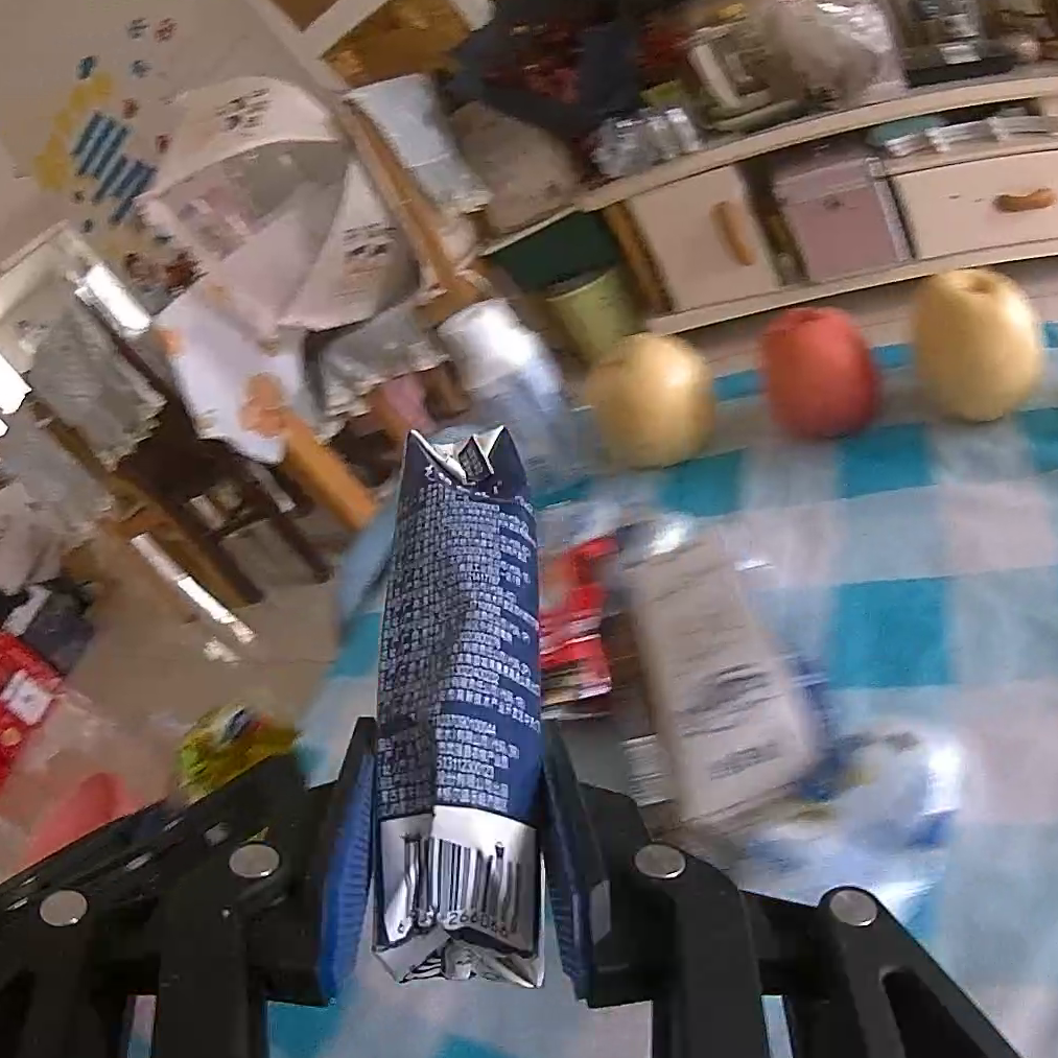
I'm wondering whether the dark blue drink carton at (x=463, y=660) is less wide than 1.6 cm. no
